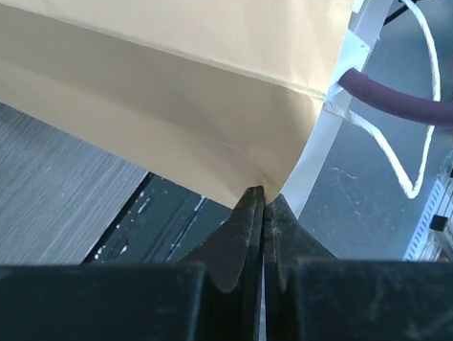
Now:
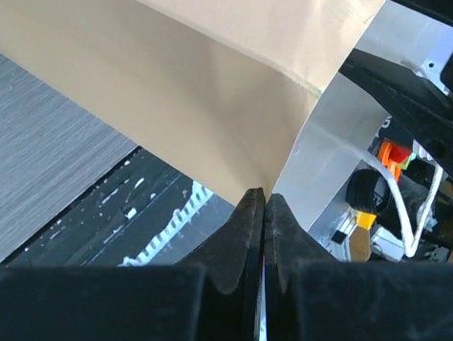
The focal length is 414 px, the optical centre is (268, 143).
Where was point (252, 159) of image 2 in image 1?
moved
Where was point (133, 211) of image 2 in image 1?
hidden
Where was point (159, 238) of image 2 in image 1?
hidden
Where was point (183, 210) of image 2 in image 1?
hidden
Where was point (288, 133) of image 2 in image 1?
moved
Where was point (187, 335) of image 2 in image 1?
on the gripper
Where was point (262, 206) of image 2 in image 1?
on the gripper
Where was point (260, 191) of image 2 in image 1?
on the gripper
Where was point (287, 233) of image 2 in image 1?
on the gripper
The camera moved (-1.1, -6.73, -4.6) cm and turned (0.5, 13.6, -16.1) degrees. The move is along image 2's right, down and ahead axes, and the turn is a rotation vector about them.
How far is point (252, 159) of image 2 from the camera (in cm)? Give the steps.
In image 1: it moved, so can't triangulate
Estimated depth: about 12.4 cm
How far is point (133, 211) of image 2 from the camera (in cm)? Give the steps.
In image 1: hidden, so can't triangulate
Estimated depth: about 43.4 cm
